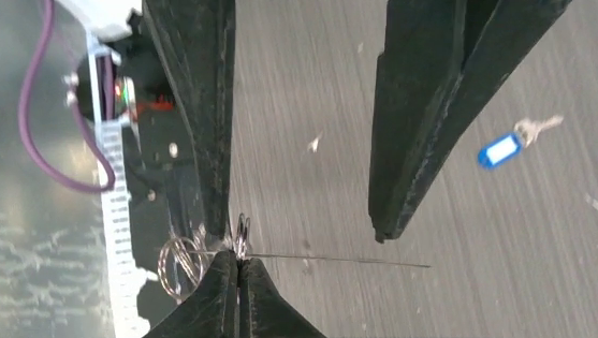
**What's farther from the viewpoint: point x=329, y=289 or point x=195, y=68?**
Point x=329, y=289.

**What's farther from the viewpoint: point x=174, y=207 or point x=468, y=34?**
Point x=174, y=207.

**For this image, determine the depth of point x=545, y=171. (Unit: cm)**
Approximately 51.1 cm.

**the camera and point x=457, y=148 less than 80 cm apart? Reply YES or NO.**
YES.

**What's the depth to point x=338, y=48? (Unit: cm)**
Approximately 52.5 cm.

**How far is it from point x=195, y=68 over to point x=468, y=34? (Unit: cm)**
Approximately 6.2 cm.

